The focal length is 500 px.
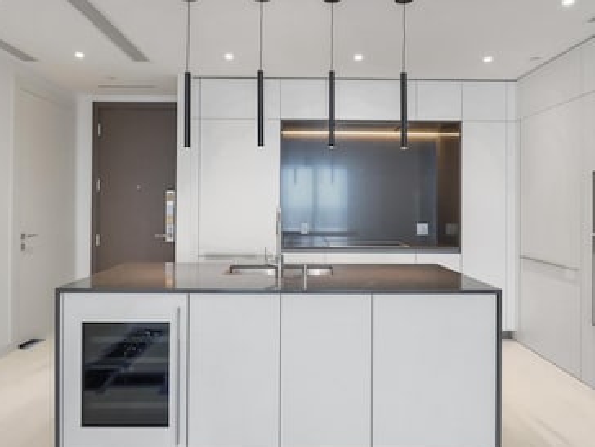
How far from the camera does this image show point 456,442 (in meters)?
2.45

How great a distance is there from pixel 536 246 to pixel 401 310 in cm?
252

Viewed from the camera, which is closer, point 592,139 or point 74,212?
point 592,139

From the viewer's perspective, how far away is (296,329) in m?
2.44

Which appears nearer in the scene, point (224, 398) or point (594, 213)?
point (224, 398)

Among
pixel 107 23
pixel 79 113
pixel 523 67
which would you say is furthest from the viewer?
pixel 79 113

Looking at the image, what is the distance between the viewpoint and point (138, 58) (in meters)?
4.07

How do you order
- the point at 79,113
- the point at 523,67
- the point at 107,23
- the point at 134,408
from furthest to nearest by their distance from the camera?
the point at 79,113, the point at 523,67, the point at 107,23, the point at 134,408

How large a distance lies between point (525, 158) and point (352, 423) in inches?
127

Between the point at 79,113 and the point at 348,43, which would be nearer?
the point at 348,43

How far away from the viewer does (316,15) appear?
10.2 ft

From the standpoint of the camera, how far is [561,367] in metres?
4.04

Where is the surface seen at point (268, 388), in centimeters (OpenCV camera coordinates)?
(-14, 80, 244)

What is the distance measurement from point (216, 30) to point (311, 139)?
2042 millimetres

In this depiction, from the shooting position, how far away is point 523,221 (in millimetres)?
4627

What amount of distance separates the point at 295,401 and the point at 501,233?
3.15 meters

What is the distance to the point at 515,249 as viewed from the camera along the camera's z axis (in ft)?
15.7

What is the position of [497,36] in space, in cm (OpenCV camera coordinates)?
(143, -134, 351)

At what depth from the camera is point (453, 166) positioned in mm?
4940

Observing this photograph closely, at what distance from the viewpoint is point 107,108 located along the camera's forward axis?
18.3 ft

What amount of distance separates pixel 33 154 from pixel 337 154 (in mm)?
3007

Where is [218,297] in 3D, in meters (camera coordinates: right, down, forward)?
(-0.39, 0.36, 2.44)

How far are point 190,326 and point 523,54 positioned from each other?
331cm
